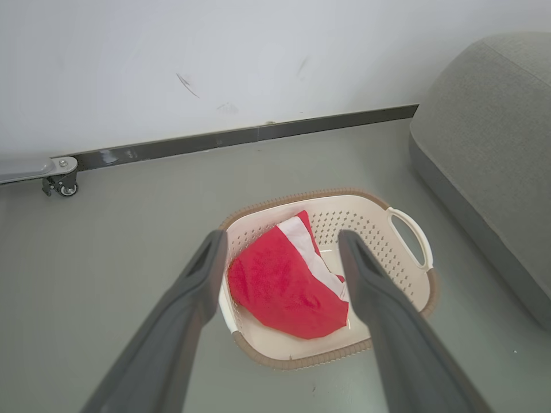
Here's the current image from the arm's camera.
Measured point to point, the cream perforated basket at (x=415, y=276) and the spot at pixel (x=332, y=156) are 0.422 m apart.
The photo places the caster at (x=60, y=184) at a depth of 0.587 m.
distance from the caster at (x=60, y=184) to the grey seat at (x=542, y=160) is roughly 0.857 m
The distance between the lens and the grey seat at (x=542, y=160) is 0.390 m.
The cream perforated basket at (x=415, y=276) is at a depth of 0.409 m.
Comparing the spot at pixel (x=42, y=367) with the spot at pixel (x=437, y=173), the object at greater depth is the spot at pixel (x=437, y=173).
